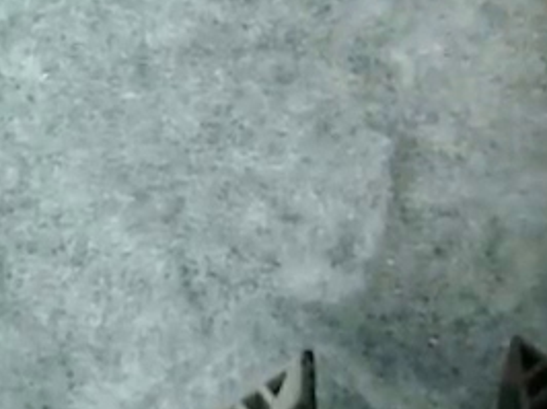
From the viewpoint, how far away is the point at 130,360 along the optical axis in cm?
14.3

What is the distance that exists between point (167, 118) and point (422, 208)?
0.044 metres

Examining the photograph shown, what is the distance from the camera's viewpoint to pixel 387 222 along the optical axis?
13.8cm

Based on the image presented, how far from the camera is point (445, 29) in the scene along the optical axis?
5.61 inches

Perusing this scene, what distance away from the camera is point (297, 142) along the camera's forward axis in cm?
14.5

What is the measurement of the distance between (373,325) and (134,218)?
0.136 ft

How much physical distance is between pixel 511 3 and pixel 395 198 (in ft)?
0.116

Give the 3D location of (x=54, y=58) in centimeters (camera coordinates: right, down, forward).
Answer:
(-3.5, -2.4, 16.0)

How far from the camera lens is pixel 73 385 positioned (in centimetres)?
14.5

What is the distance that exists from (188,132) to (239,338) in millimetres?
34

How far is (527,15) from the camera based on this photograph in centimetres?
13.9

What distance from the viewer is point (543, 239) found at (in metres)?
0.131

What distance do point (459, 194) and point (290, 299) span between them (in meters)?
0.030

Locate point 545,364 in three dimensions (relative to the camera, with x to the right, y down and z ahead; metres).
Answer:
(0.034, 0.020, 0.113)

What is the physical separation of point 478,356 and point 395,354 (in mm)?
12

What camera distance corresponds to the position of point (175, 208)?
0.147 metres

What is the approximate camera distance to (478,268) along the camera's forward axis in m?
0.132

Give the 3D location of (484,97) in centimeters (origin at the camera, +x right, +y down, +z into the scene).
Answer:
(3.2, -1.6, 13.8)
